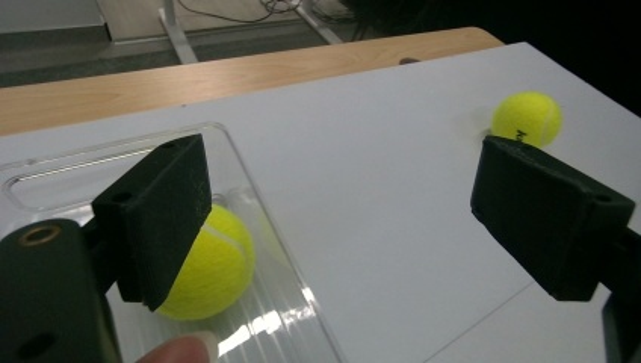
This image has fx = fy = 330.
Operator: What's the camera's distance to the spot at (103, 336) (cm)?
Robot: about 4.6 cm
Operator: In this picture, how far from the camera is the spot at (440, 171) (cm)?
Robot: about 33.4 cm
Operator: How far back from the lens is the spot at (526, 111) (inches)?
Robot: about 13.2 in
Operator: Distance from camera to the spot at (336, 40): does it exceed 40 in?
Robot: yes
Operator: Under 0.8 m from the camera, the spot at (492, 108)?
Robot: yes
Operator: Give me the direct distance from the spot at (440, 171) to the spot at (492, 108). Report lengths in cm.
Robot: about 16.7 cm
